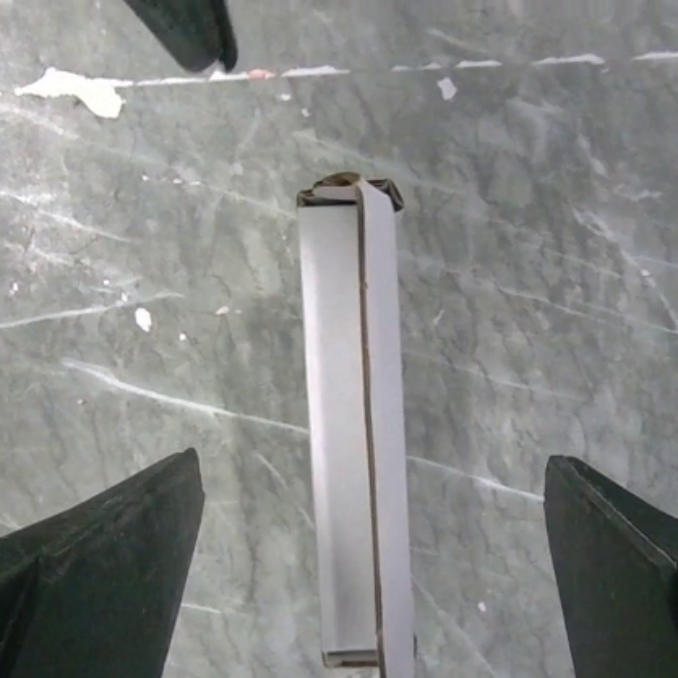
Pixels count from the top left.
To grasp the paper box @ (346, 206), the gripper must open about 24 mm.
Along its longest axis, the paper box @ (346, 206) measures 132 mm.
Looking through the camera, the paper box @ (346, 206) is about 176 mm away.
